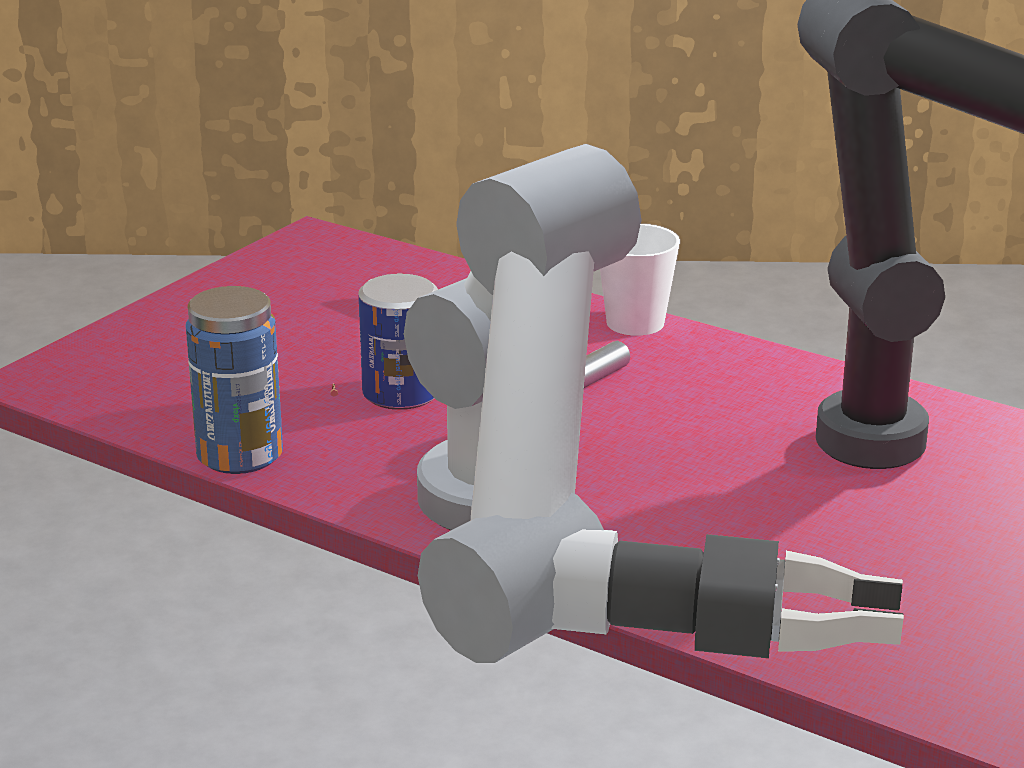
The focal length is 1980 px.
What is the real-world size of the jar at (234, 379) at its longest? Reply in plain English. I'd say 16 cm.
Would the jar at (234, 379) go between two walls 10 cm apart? Yes
